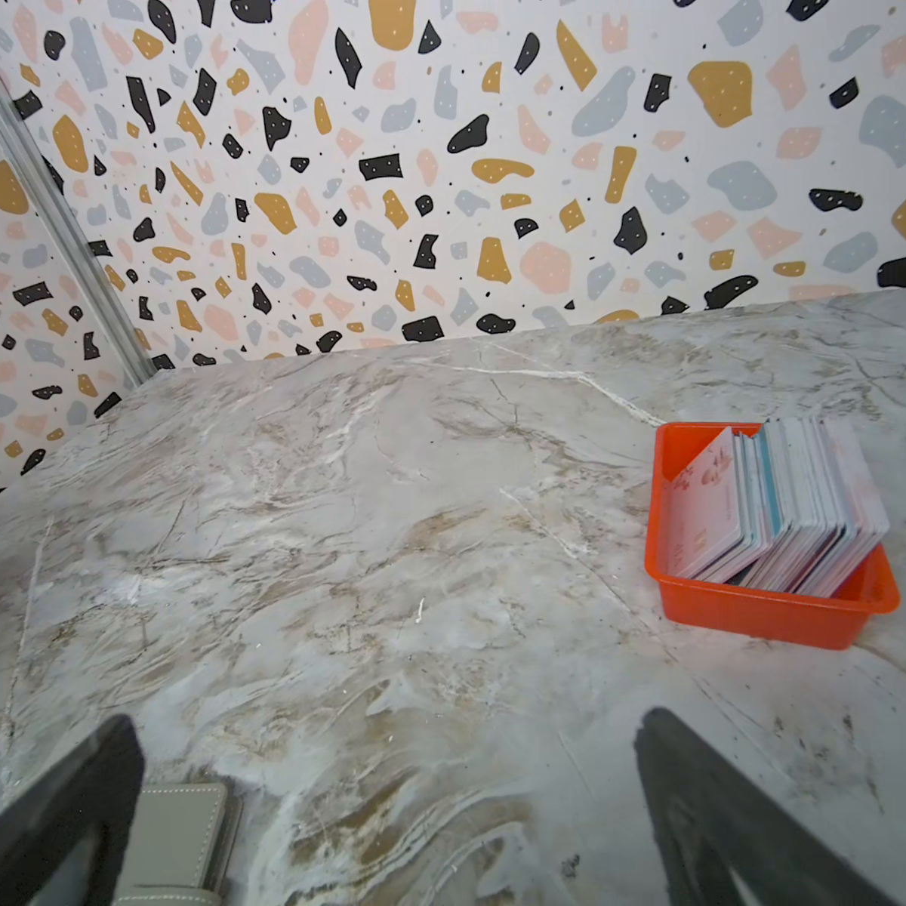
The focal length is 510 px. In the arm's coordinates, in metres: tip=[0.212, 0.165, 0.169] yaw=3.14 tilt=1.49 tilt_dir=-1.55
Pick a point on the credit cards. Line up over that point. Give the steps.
Credit cards: at (776, 510)
Going straight down, the gripper lands: below the image
Gap right in the image: about 0.168 m
Gap up in the image: about 0.139 m
Image right, in the arm's axes = (cos(yaw), sin(yaw)) = (cos(3.14), sin(3.14)) = (-1.000, 0.002)
Image up, in the arm's axes = (-sin(yaw), cos(yaw)) = (-0.002, -1.000)
Move = gap right * image right + gap up * image up = 0.168 * (-1.000, 0.002) + 0.139 * (-0.002, -1.000) = (-0.168, -0.139) m
New position = tip + move = (0.212, 0.165) + (-0.168, -0.139) = (0.044, 0.026) m
Length of the move = sqrt((-0.168)^2 + (-0.139)^2) = 0.218 m
Lined up to begin with (within 0.02 m)? 0.218 >= 0.02, so no
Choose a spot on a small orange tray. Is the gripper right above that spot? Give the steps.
Small orange tray: at (766, 612)
Going straight down, the gripper lands: below the image
Gap right in the image: about 0.147 m
Gap up in the image: about 0.108 m
Image right, in the arm's axes = (cos(yaw), sin(yaw)) = (cos(3.14), sin(3.14)) = (-1.000, 0.002)
Image up, in the arm's axes = (-sin(yaw), cos(yaw)) = (-0.002, -1.000)
Move = gap right * image right + gap up * image up = 0.147 * (-1.000, 0.002) + 0.108 * (-0.002, -1.000) = (-0.147, -0.108) m
New position = tip + move = (0.212, 0.165) + (-0.147, -0.108) = (0.065, 0.057) m
Length of the move = sqrt((-0.147)^2 + (-0.108)^2) = 0.182 m
Lined up (within 0.02 m)? 0.182 >= 0.02, so no
